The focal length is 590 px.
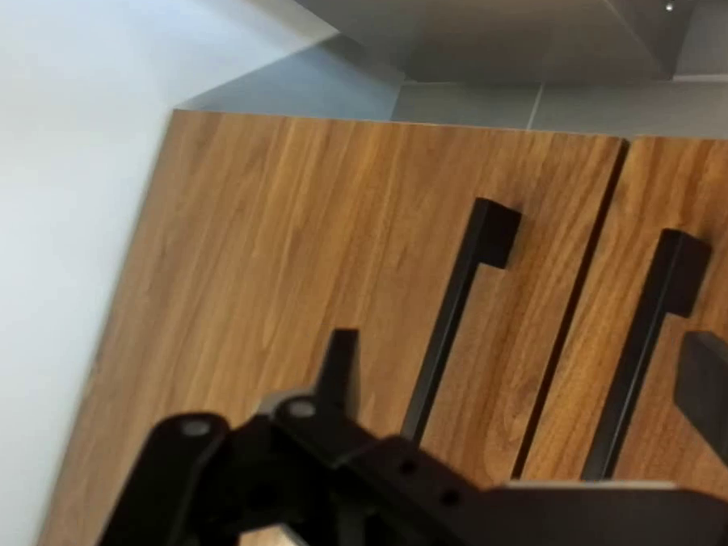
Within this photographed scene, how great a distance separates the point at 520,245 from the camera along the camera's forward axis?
0.332 meters

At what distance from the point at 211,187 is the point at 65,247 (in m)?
0.225

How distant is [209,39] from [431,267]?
0.533 metres

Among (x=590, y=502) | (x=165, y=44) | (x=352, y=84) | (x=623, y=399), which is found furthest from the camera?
(x=352, y=84)

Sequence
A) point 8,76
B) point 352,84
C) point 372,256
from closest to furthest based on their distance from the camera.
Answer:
1. point 372,256
2. point 8,76
3. point 352,84

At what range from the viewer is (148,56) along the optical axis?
72.5 centimetres

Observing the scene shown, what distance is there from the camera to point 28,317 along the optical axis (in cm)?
71.9

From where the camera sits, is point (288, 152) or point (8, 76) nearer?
point (288, 152)

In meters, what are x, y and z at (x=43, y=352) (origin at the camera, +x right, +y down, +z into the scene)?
(-0.381, 0.096, 0.736)

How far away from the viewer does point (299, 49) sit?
83.0 centimetres

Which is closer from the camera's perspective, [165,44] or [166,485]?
[166,485]

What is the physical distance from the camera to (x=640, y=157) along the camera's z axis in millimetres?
290

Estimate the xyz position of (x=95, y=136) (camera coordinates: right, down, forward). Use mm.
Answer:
(-309, -158, 714)

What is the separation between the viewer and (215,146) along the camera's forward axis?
2.081 ft

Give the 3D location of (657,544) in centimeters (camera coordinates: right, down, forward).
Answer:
(4.1, 3.8, 8.0)

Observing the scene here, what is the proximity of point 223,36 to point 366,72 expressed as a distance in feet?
0.722

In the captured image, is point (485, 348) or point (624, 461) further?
point (485, 348)

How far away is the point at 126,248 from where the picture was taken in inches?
29.84

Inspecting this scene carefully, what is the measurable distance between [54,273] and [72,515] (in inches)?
11.21

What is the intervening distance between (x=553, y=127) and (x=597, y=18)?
0.741ft

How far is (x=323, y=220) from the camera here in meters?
0.471

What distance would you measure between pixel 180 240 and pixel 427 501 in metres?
0.606

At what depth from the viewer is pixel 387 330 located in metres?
0.397
